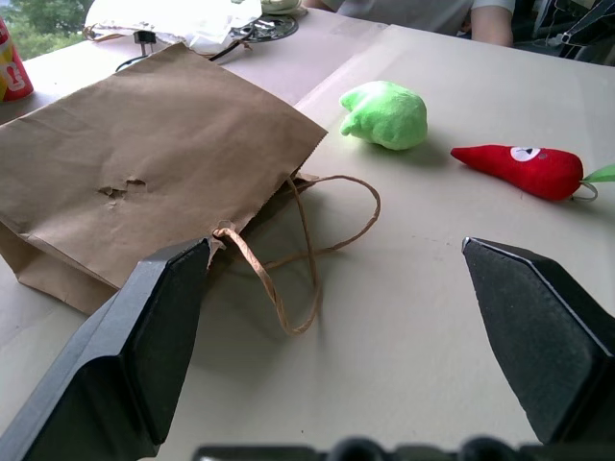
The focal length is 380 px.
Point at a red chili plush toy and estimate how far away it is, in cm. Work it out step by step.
Position in the image: (550, 173)
Edges: (528, 191), (536, 148)
Size in the image = sqrt((536 - 528)^2 + (191 - 148)^2) = 44 px
Actual size: about 3.9 cm
Distance from the camera = focal length * actual size / size in the image = 380 * 3.9 / 44 = 33.7 cm
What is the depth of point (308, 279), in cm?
25.8
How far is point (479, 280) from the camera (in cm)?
9.8
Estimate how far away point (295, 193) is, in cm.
31.0
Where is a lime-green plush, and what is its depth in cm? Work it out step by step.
Position in the image: (387, 115)
Edges: (347, 116), (426, 116)
Size in the image = 426 - 347 = 79 px
Actual size: about 7.5 cm
Distance from the camera = focal length * actual size / size in the image = 380 * 7.5 / 79 = 36.1 cm
